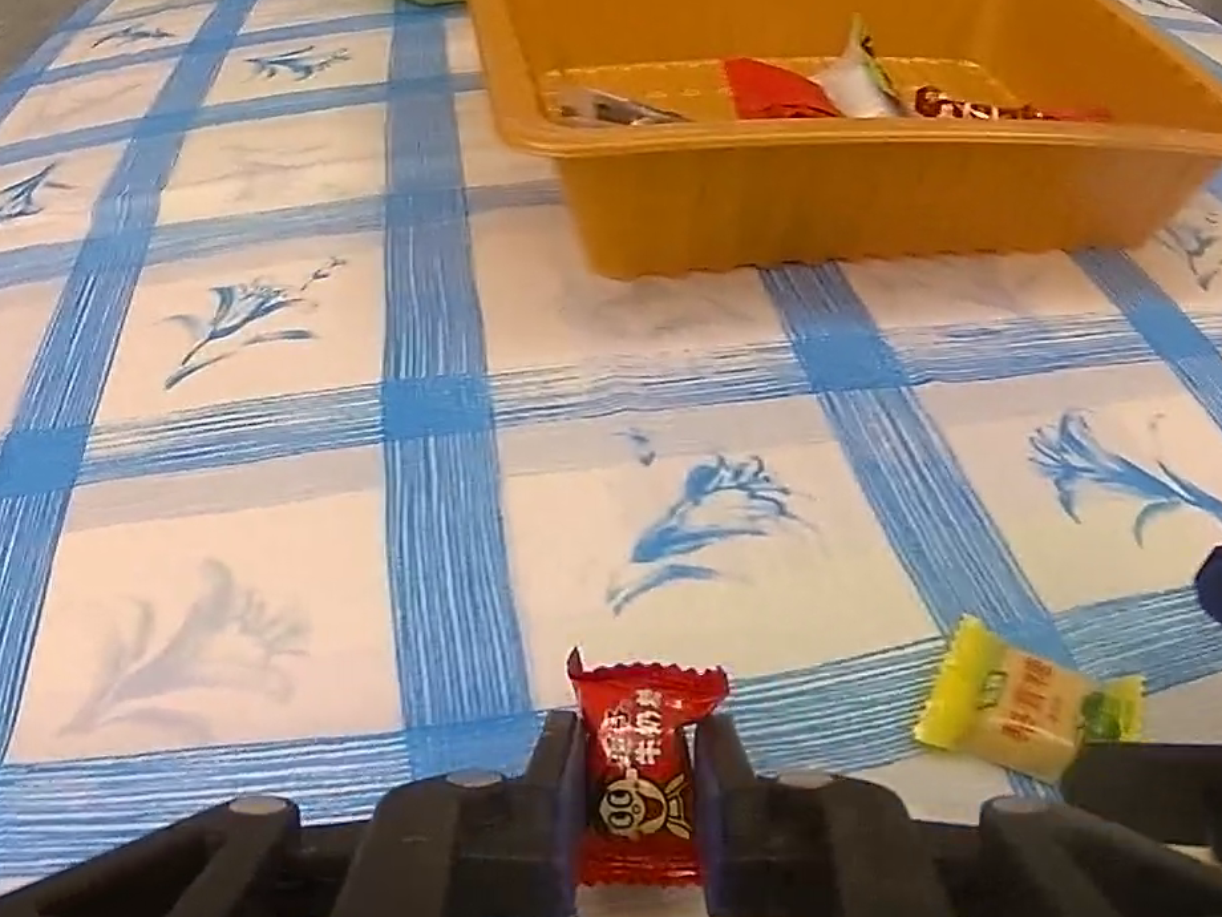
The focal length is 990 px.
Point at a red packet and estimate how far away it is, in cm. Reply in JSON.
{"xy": [638, 706], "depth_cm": 15.0}
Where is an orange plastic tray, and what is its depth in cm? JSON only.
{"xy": [622, 4], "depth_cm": 38.7}
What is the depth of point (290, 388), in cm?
25.9
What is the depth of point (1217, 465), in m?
0.249
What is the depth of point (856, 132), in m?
0.245
